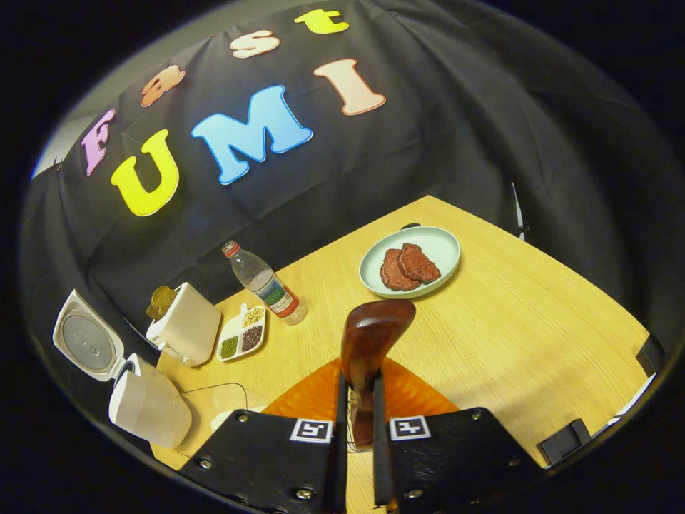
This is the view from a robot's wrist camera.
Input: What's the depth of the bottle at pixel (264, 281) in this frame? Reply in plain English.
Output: 40 cm, roughly.
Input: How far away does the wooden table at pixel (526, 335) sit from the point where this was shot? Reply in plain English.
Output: Its depth is about 21 cm.
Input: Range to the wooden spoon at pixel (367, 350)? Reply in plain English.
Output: Estimated at 9 cm.
